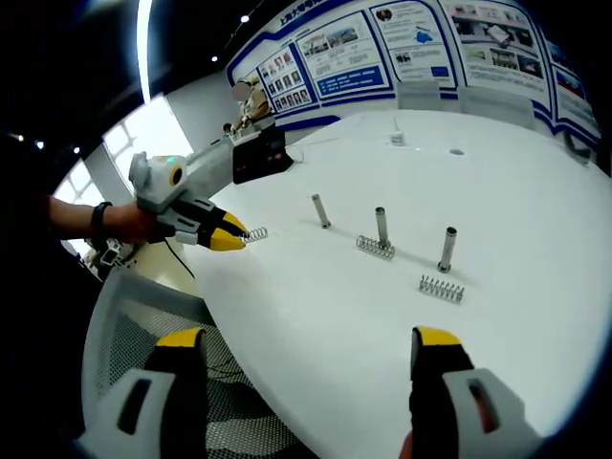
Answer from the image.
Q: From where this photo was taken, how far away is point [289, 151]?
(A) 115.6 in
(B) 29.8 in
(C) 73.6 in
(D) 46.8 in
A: (B)
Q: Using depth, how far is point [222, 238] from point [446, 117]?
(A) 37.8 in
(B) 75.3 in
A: (A)
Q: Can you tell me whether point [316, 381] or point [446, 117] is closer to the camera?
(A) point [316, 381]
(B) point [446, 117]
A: (A)
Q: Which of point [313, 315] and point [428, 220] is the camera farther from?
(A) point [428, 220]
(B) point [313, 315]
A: (A)
